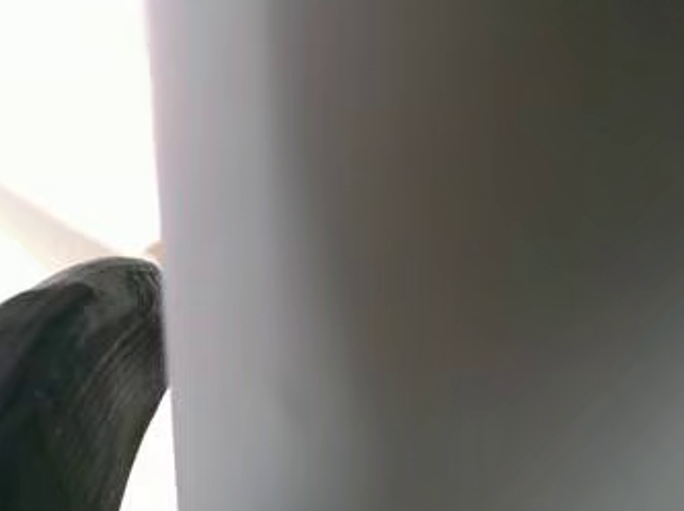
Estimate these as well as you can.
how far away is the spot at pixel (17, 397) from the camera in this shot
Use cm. 6.5 centimeters.
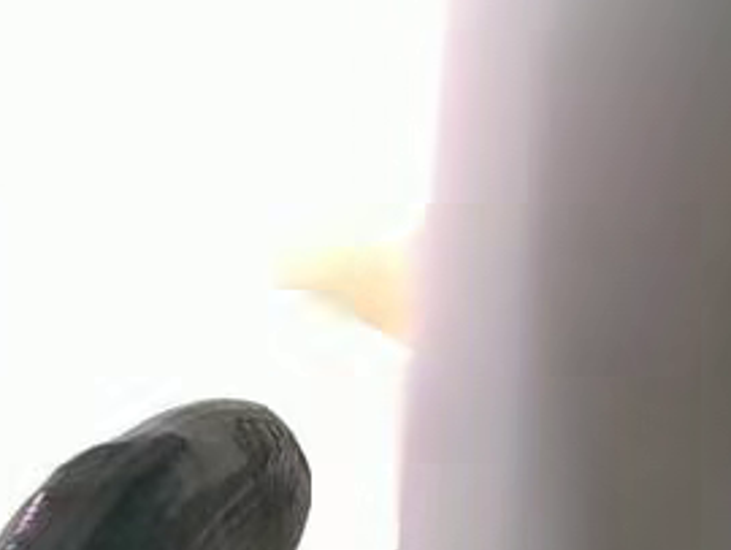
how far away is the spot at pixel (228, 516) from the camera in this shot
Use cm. 7.9 centimeters.
